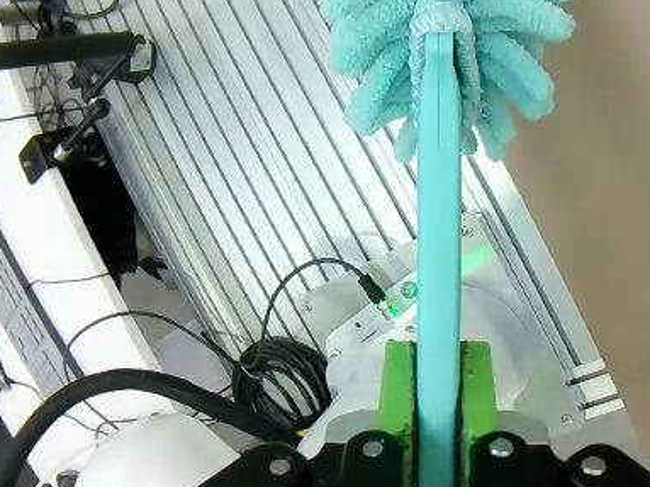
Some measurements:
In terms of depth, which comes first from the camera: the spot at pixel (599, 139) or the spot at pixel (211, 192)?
The spot at pixel (599, 139)

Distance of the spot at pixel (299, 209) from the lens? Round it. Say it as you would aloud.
Sixty-nine centimetres

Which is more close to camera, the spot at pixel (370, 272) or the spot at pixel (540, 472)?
The spot at pixel (540, 472)

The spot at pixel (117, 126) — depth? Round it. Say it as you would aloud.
Eighty-three centimetres

